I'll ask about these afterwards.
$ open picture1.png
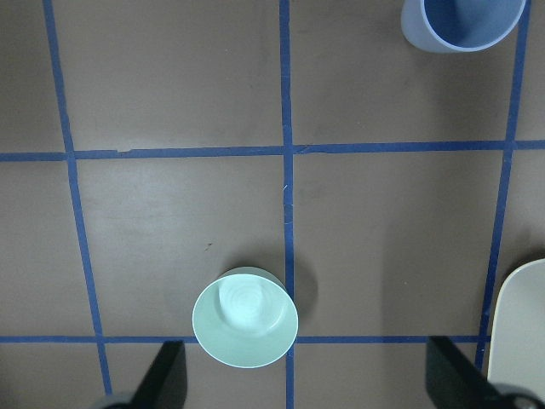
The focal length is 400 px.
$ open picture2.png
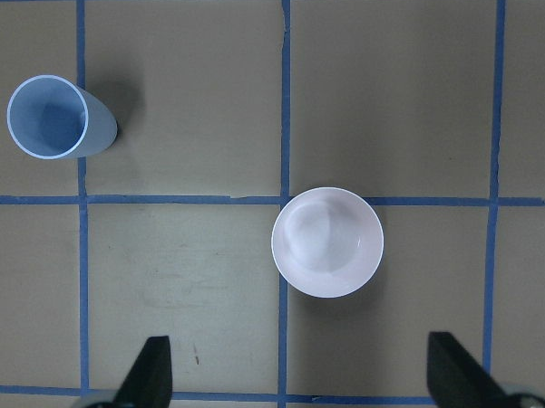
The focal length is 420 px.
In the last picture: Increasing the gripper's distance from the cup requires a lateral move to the right.
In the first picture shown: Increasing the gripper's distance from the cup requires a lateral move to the left.
